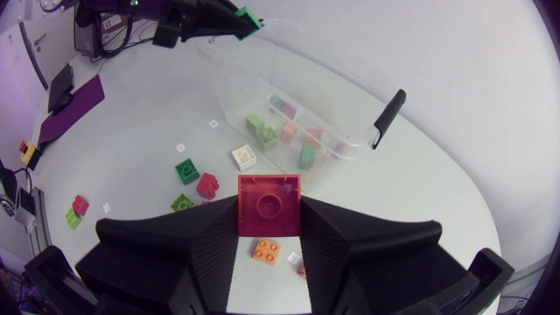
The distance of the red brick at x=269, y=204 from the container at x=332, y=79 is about 11.5 inches.
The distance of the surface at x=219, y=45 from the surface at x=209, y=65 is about 10.6 inches.
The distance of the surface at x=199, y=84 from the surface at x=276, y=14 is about 14.0 inches.
